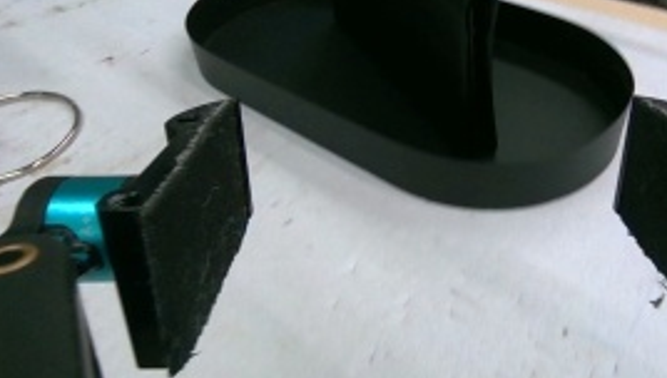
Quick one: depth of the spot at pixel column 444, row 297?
~21.7cm
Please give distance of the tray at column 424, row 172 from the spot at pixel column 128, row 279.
~18.4cm
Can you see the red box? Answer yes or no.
No
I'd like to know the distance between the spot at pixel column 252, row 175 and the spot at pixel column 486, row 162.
~12.2cm
